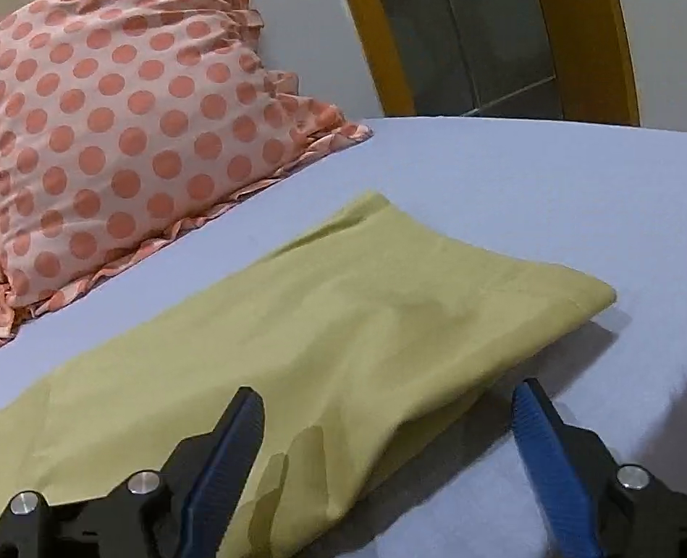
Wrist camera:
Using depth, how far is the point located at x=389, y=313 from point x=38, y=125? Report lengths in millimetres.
418 mm.

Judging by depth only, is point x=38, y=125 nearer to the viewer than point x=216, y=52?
Yes.

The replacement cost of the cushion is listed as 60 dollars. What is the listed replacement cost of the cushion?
60 dollars.

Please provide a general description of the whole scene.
A piece of yellow-green fabric lies on a pale cloth-covered surface, with a pink, ruffled cushion patterned with coral polka dots behind it. Two black gripper fingers with blue pads reach in from the bottom of the view. A brownish-yellow frame around a dark area is visible in the background.

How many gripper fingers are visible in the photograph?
There are two gripper fingers visible.

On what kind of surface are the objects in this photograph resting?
The objects are resting on a flat surface covered with a pale, bluish-white cloth.

